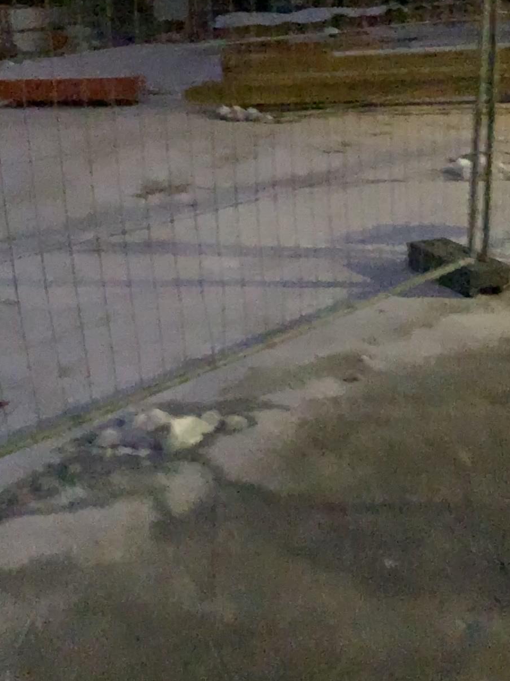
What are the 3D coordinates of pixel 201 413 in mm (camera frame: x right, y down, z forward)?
(-202, 274, 3416)

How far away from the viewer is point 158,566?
2518mm

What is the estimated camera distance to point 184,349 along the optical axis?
400cm

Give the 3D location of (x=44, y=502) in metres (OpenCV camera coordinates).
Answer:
(-0.66, 0.51, 2.87)

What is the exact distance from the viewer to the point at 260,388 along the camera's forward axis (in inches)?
143

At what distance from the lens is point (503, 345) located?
392 centimetres

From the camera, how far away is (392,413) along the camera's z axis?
11.0 feet

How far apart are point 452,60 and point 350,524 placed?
2330 mm

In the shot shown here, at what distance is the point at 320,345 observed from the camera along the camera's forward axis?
13.1ft

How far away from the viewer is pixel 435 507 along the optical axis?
2.74 meters

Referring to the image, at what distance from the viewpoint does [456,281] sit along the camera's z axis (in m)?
4.49

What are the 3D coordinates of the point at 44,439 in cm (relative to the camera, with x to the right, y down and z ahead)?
(-74, 35, 320)

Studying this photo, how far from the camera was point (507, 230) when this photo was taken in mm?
4729
